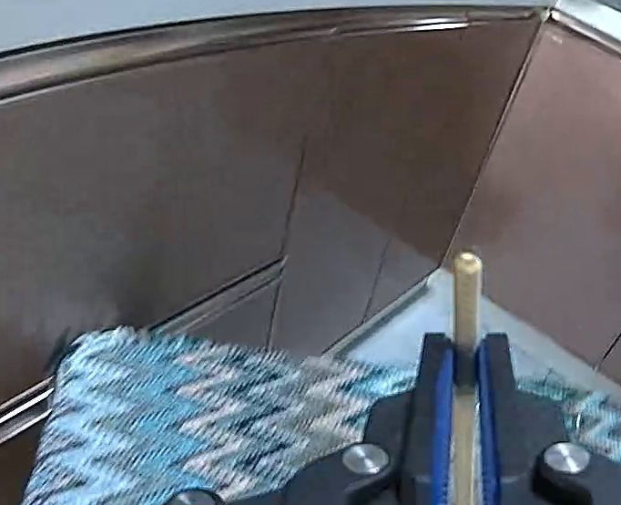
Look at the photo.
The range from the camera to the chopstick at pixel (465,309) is 12 centimeters.
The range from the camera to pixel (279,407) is 51 centimeters.
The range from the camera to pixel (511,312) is 124 centimeters.
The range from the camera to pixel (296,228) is 72 centimeters.
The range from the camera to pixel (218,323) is 70 centimeters.
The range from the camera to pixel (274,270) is 74 centimeters.
